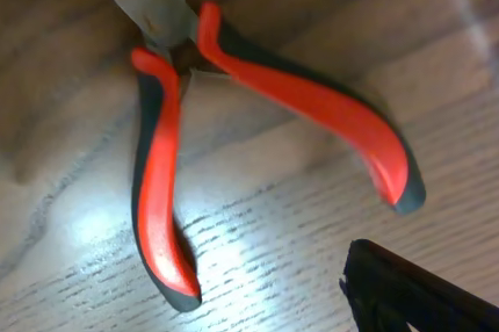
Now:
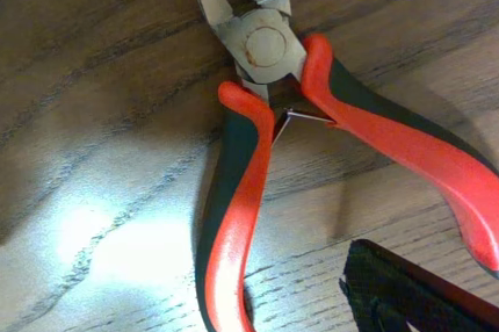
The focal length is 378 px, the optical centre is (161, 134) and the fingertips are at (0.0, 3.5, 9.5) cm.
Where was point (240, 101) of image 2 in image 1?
[148, 64]
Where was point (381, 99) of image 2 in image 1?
[275, 57]
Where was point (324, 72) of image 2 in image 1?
[214, 36]
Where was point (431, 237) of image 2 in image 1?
[344, 183]
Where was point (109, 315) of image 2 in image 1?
[68, 268]
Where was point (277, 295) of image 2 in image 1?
[215, 244]
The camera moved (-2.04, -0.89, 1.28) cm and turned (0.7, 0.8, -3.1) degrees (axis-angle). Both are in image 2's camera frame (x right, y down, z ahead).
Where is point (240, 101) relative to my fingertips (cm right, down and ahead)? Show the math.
Match in image 1: (148, 64)
Lens distortion: small
Without the rotation = (148, 64) rotated by (-0.7, -0.8, 3.1) degrees = (146, 68)
Parallax in x = 146 - 240 = -94 px
Pixels from centre = 146 - 161 = -15 px
Depth = (focal length * move right - pixels from centre * move ahead) / parallax = (378 * (-2.04) - (-15) * 1.28) / (-94) = (-771.12 - (-19.2)) / (-94) = -751.92 / (-94) = 8.0 cm
Right of the camera = (x - centre x) * depth / focal length = (240 - 161) * 8.0 / 378 = 1.7 cm
Down from the camera = (y - centre y) * depth / focal length = (101 - 134) * 8.0 / 378 = -0.7 cm
From the fingertips = (right, down, depth) - fingertips = (1.7, -0.7, 8.0) - (0.0, 3.5, 9.5) = (1.7, -4.2, -1.5) cm
Between the fingers? no
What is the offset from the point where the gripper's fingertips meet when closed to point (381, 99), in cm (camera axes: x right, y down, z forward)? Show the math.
Match in image 1: (275, 57)
Lens distortion: small
Without the rotation = (275, 57) rotated by (-0.7, -0.8, 3.1) degrees = (273, 68)
Parallax in x = 273 - 381 = -108 px
Pixels from centre = 273 - 161 = 112 px
Depth = (focal length * move right - pixels from centre * move ahead) / parallax = (378 * (-2.04) - 112 * 1.28) / (-108) = (-771.12 - 143.36) / (-108) = -914.48 / (-108) = 8.5 cm
Right of the camera = (x - centre x) * depth / focal length = (381 - 161) * 8.5 / 378 = 4.9 cm
Down from the camera = (y - centre y) * depth / focal length = (99 - 134) * 8.5 / 378 = -0.8 cm
From the fingertips = (right, down, depth) - fingertips = (4.9, -0.8, 8.5) - (0.0, 3.5, 9.5) = (4.9, -4.3, -1.0) cm
Between the fingers? no
